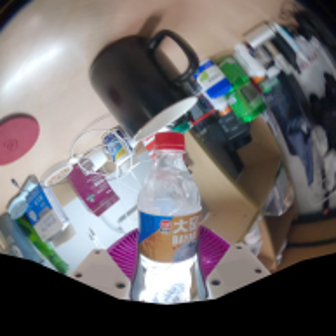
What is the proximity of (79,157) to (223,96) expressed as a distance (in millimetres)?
429

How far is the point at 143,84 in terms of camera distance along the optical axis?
4.72 inches

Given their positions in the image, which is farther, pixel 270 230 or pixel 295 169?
pixel 270 230

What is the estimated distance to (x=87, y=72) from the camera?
0.13 meters

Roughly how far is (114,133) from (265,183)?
0.61 m

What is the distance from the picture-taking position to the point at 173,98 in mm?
122

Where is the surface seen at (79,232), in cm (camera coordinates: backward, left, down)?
(-52.6, 37.9, 27.7)

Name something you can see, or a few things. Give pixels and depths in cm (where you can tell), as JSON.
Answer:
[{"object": "orange-and-blue label", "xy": [169, 216]}, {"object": "blue label", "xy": [39, 204]}, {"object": "round beige table", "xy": [77, 51]}, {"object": "clear drinking glass", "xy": [101, 152]}, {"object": "handle", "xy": [190, 49], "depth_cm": 10.5}, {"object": "flat red disc", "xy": [11, 139]}]

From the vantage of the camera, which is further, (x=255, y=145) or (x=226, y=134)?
(x=255, y=145)

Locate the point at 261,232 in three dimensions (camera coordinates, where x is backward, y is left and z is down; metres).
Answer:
(-0.450, -0.351, 0.242)

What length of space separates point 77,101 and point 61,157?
0.17 meters

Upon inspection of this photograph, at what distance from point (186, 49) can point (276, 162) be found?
2.422 feet

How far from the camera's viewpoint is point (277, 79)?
361 millimetres

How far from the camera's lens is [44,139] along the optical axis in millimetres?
177

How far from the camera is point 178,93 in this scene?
0.404 ft

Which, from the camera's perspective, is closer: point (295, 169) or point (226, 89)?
point (226, 89)

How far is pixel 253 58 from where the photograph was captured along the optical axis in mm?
252

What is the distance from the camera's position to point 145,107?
0.12 metres
